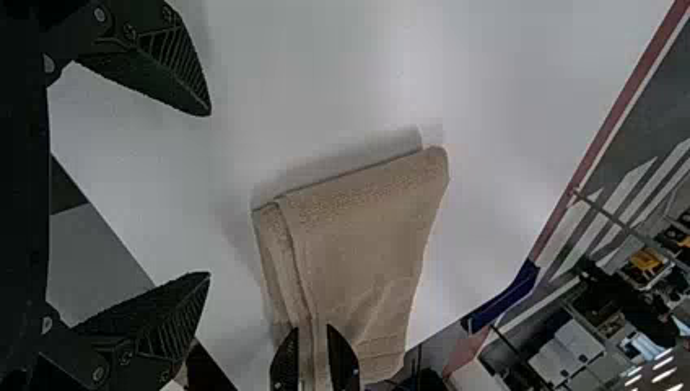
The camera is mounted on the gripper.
Give me the depth of the towel at (366, 243).
Answer: 34.7 cm
Give me the depth of the surface at (612, 173).
Answer: 337.3 cm
Give me the depth of the surface at (316, 144).
Answer: 26.3 cm
Give me the depth of the surface at (624, 225).
Answer: 292.4 cm
Give me the depth of the surface at (41, 354).
Answer: 8.8 cm
